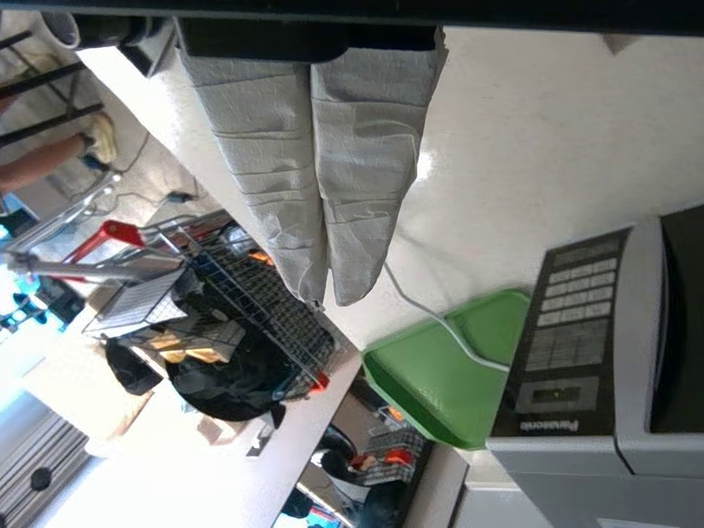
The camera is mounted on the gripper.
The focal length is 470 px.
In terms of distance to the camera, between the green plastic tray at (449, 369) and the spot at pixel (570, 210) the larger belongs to the green plastic tray at (449, 369).
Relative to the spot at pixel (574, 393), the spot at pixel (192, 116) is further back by 32.2 cm.
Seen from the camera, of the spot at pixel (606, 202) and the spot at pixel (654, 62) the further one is the spot at pixel (606, 202).
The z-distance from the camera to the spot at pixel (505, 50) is 46.3 cm.
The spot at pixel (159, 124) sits 72.0 cm from the camera.
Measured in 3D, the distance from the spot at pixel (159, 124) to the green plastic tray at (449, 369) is 63.9 cm.
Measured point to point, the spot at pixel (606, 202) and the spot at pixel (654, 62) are 15.4 cm apart.
